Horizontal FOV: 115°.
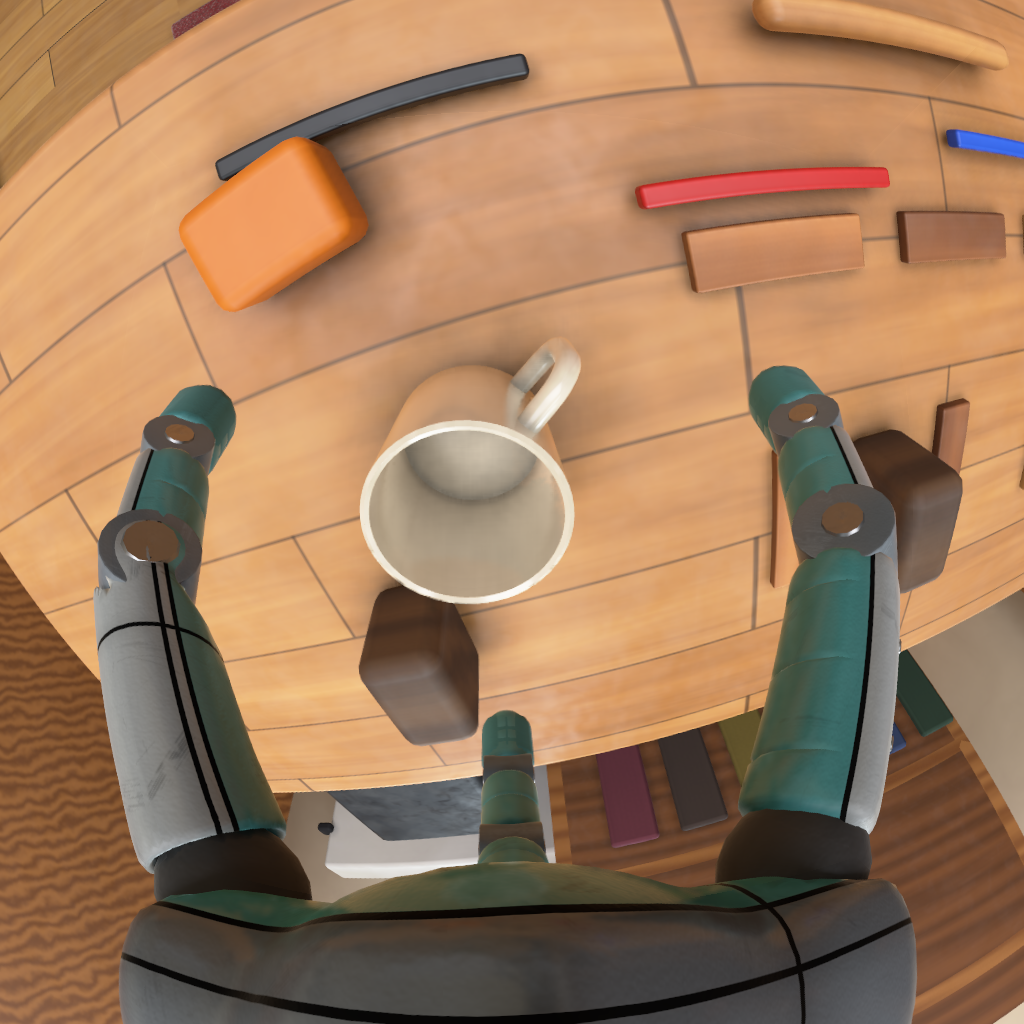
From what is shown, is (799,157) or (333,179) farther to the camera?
(799,157)

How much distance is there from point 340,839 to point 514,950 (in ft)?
5.487

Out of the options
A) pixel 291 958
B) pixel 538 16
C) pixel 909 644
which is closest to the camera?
pixel 291 958

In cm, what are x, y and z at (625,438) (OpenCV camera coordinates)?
(6.9, -4.4, 30.1)

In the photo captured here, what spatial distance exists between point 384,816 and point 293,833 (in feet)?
3.460

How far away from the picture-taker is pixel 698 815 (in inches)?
30.19

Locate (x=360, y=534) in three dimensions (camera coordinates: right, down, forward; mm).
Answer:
(-101, 15, 329)

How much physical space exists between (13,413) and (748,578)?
1.968ft

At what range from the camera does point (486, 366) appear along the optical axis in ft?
0.904

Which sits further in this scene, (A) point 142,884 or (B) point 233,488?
(A) point 142,884

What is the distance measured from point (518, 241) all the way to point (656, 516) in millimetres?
194

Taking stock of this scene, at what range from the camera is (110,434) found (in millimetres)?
279

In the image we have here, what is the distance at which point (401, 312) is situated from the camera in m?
0.257

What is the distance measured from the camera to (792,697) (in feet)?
0.174

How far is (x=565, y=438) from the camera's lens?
11.82 inches

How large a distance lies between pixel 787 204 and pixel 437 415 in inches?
9.23

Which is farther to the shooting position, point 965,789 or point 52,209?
point 965,789

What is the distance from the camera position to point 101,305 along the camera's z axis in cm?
23.3

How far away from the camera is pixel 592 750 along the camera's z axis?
0.476 meters

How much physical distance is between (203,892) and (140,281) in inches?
12.91

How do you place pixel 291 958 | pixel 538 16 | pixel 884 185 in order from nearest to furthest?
pixel 291 958 → pixel 538 16 → pixel 884 185

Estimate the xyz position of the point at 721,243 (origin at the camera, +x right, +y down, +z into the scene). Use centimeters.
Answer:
(11.2, -14.4, 23.2)

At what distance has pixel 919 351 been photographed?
0.270m
